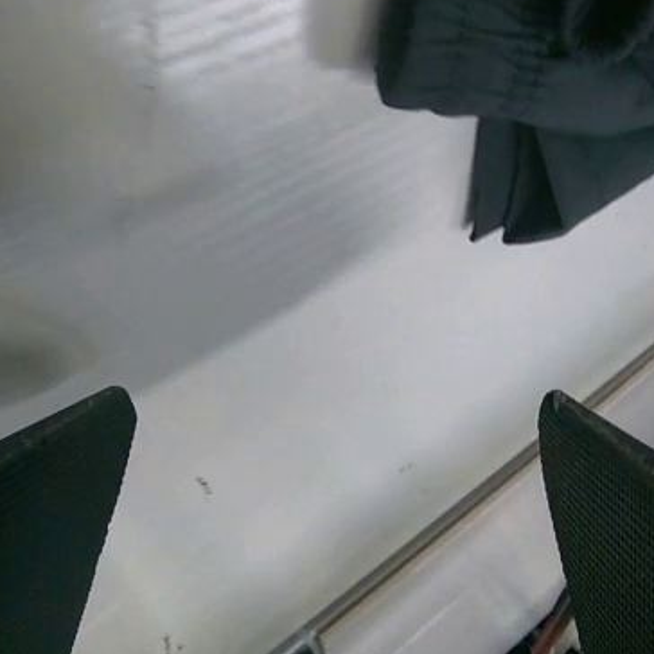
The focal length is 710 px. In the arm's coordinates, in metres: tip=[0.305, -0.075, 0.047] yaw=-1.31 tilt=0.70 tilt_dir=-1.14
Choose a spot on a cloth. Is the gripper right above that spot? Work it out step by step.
Cloth: at (617, 20)
Going straight down, the gripper lands at: (229, 301)
Error right in the image ≈ 0.081 m
Error up in the image ≈ 0.058 m
Image right, in the arm's axes = (cos(yaw), sin(yaw)) = (cos(-1.31), sin(-1.31)) = (0.258, -0.966)
Image up, in the arm's axes = (-sin(yaw), cos(yaw)) = (0.966, 0.258)
Move = error right × image right + error up × image up = 0.081 × (0.258, -0.966) + 0.058 × (0.966, 0.258) = (0.077, -0.063) m
Target = tip + move = (0.305, -0.075) + (0.077, -0.063) = (0.382, -0.138) m
Distance to move = √(0.077² + (-0.063)²) = 0.099 m
Lined up (within 0.02 m)? 0.099 ≥ 0.02, so no
